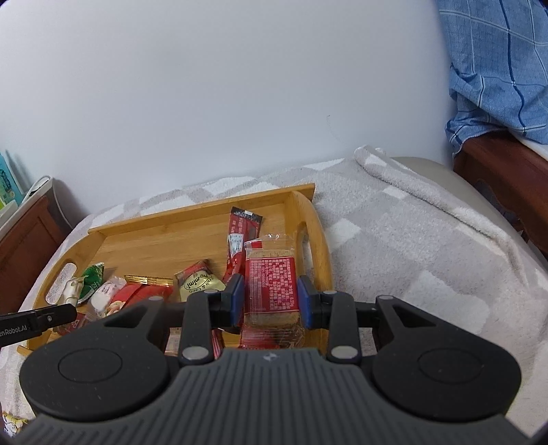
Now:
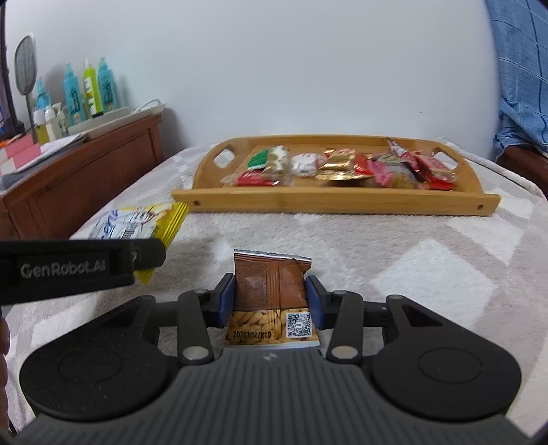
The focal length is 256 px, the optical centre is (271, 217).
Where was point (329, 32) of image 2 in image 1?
[178, 48]
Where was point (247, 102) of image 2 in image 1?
[118, 160]
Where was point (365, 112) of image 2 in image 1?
[248, 137]
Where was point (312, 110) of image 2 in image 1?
[184, 152]
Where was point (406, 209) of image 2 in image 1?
hidden
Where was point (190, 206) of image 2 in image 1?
hidden
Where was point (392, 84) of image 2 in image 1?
[277, 90]
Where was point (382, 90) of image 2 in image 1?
[264, 102]
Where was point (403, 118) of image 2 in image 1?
[304, 132]
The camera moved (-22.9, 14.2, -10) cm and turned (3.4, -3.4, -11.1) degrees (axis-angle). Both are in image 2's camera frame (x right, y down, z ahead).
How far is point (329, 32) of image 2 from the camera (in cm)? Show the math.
In image 1: (178, 48)
Lens distortion: too large to triangulate
Depth by eye ~ 49.2 cm
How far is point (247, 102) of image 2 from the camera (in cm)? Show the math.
In image 1: (118, 160)
Lens distortion: too large to triangulate
Depth by eye ~ 62.6 cm
